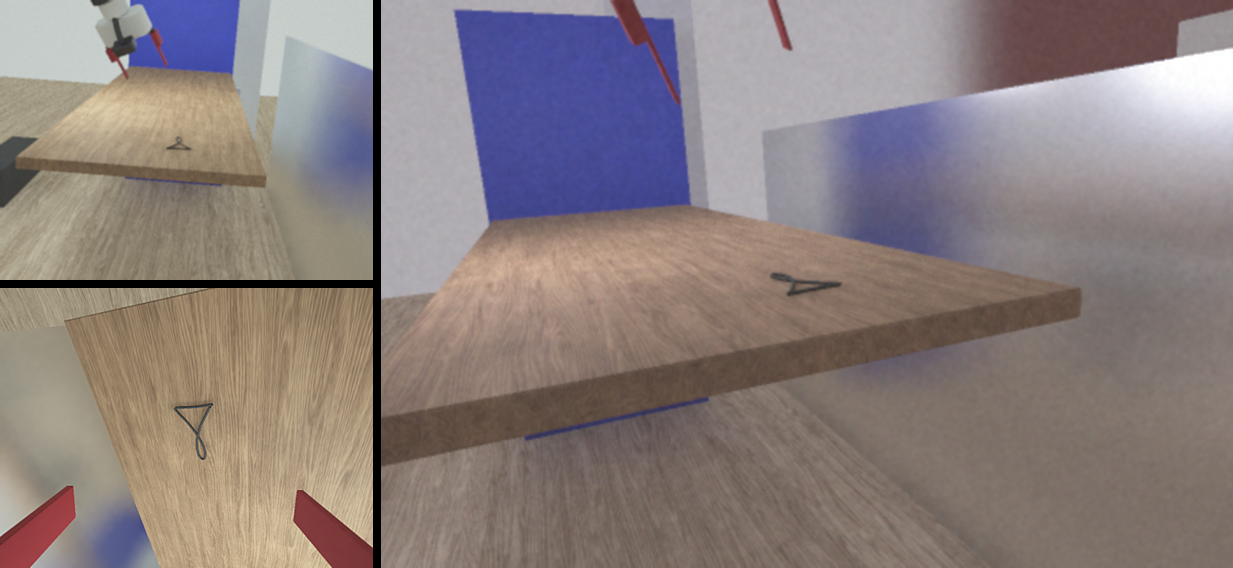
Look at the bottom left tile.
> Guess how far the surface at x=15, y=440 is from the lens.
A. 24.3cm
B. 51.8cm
B
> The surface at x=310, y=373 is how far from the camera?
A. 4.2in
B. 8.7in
B
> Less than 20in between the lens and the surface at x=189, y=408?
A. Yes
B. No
A
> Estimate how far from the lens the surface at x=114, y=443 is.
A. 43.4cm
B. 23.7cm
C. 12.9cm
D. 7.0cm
A
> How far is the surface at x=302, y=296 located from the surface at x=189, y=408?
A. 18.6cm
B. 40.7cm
A
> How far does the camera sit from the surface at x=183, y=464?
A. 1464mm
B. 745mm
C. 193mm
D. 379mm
D
